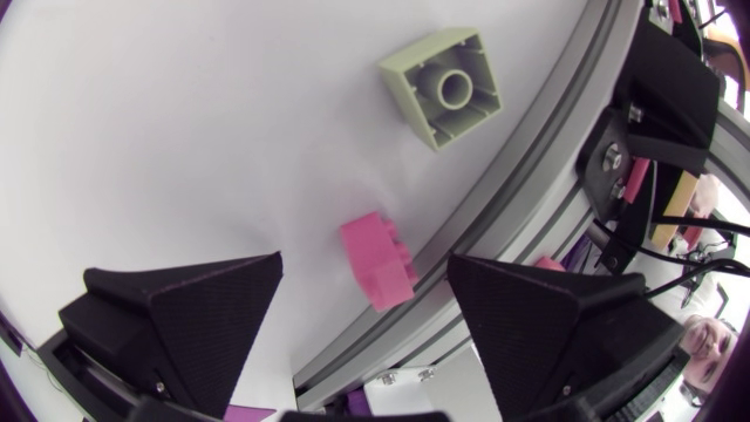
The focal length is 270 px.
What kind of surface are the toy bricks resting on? A smooth white tabletop
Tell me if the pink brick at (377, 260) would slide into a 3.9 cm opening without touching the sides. yes
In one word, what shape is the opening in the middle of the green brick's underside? Round
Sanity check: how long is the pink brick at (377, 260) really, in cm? Around 4.3 cm, longest side.
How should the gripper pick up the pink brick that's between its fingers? Close the fingers gently on its opposite flat sides, taking care not to bump the metal rail next to it.
